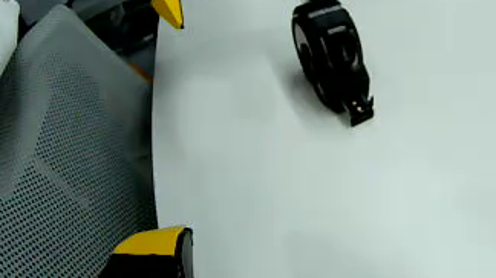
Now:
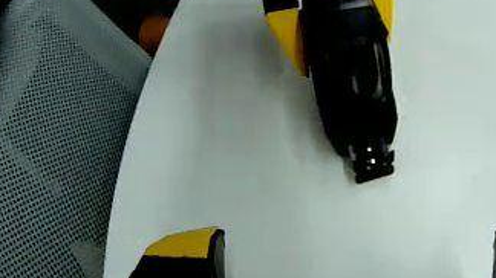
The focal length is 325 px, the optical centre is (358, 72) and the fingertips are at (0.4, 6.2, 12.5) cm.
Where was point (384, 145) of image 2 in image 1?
[364, 98]
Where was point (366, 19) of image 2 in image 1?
[342, 15]
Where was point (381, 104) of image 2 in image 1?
[358, 71]
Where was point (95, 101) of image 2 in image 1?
[109, 123]
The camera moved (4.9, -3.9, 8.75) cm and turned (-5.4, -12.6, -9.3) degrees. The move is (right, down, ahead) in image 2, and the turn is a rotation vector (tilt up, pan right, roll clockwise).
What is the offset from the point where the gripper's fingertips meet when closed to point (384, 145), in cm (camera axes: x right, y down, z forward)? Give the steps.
Match in image 1: (364, 98)
Lens distortion: small
With the camera's turn undone = (364, 98) rotated by (5.4, 12.6, 9.3) degrees = (435, 74)
Parallax in y = 74 - 145 = -71 px
Pixels from centre = 74 - 72 = 2 px
Depth = (focal length · move down - pixels from centre · move ahead) / parallax = (325 · (-3.9) - 2 · 8.75) / (-71) = (-1267.5 - 17.5) / (-71) = -1285 / (-71) = 18.1 cm
Right of the camera = (x - centre x) · depth / focal length = (384 - 358) · 18.1 / 325 = 1.4 cm
Down from the camera = (y - centre y) · depth / focal length = (145 - 72) · 18.1 / 325 = 4.1 cm
Offset = (right, down, depth) - fingertips = (1.4, 4.1, 18.1) - (0.4, 6.2, 12.5) = (1.0, -2.1, 5.6) cm
If I closed now, would that point be between the fingertips? no
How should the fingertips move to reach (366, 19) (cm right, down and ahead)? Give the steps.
Match in image 1: (342, 15)
Lens distortion: small
With the camera's turn undone = (342, 15) rotated by (5.4, 12.6, 9.3) degrees = (427, -14)
Parallax in x = 427 - 366 = 61 px
Pixels from centre = 427 - 358 = 69 px
Depth = (focal length · move right - pixels from centre · move ahead) / parallax = (325 · 4.9 - 69 · 8.75) / 61 = (1592.5 - 603.75) / 61 = 988.75 / 61 = 16.2 cm
Right of the camera = (x - centre x) · depth / focal length = (366 - 358) · 16.2 / 325 = 0.4 cm
Down from the camera = (y - centre y) · depth / focal length = (19 - 72) · 16.2 / 325 = -2.6 cm
Offset = (right, down, depth) - fingertips = (0.4, -2.6, 16.2) - (0.4, 6.2, 12.5) = (0.0, -8.8, 3.7) cm
If I closed now, would that point be between the fingertips? no
